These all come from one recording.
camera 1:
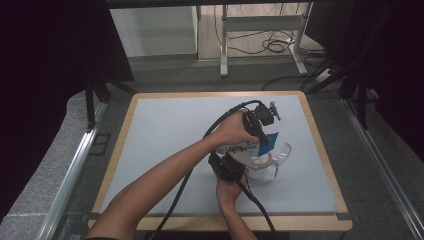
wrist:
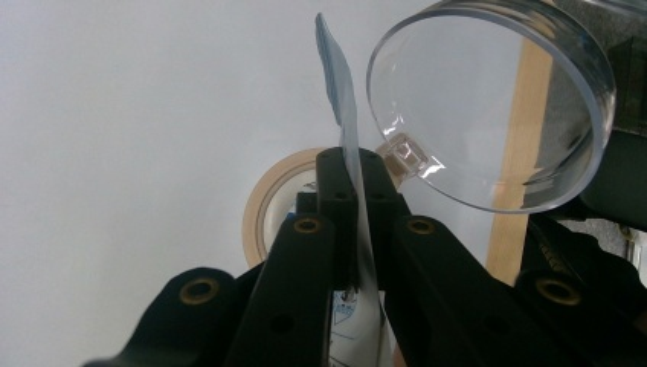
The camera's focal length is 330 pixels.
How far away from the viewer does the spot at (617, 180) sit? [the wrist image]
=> 32.6 cm
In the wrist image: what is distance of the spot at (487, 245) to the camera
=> 26.9 cm
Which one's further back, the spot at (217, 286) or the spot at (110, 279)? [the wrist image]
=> the spot at (110, 279)
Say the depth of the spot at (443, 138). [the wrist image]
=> 14.7 cm
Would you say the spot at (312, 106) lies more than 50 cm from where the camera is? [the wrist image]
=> no
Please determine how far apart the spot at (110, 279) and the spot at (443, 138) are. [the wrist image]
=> 23.2 cm
